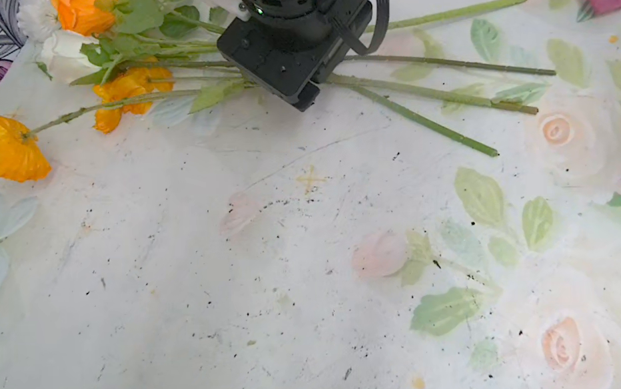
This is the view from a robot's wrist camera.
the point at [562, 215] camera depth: 0.296 m
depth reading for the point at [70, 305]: 0.426 m
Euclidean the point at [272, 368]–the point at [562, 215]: 0.231 m
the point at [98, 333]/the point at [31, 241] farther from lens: The point at [31, 241]
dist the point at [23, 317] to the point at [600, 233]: 0.467 m
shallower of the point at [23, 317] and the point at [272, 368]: The point at [272, 368]
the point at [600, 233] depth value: 0.281 m
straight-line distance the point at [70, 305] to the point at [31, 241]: 0.087 m
